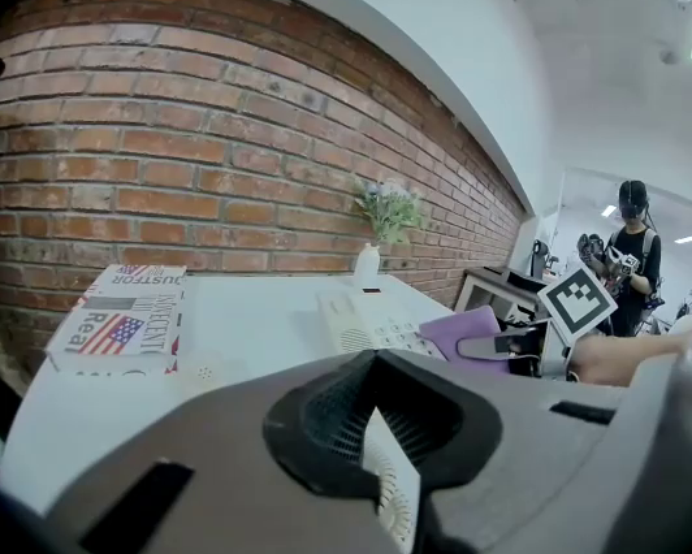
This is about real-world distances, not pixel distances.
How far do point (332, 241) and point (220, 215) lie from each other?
0.30m

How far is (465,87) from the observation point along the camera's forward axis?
391 mm

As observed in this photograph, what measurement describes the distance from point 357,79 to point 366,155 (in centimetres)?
22.1

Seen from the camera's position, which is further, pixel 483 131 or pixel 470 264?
pixel 470 264

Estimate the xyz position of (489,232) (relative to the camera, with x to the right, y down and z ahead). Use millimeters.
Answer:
(1053, -315, 1191)

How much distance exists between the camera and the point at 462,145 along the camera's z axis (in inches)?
27.16

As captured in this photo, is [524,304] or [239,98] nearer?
[239,98]

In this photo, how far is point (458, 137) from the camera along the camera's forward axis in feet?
2.16

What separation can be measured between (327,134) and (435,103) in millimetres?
492

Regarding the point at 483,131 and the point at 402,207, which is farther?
the point at 483,131

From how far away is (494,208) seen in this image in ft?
3.65

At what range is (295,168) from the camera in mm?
429

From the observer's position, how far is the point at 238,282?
1.428 ft

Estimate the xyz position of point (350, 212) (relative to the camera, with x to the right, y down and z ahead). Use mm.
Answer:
(11, -189, 557)

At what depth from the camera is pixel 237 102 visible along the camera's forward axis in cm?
30.0

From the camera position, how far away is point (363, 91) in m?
0.41

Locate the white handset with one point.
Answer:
(392, 496)

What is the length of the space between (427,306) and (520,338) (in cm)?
35.6

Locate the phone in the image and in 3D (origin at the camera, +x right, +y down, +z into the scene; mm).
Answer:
(366, 324), at (30, 72, 295)
